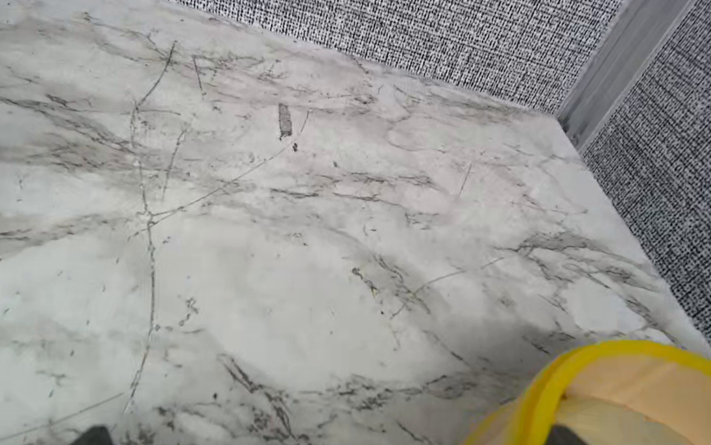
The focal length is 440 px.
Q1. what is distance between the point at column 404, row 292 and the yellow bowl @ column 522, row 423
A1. 11.2 centimetres

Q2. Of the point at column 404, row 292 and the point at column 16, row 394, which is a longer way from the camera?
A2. the point at column 404, row 292

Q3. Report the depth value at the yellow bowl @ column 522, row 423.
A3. 13.4 centimetres

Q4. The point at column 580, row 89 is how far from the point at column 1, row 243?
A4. 55.6 centimetres

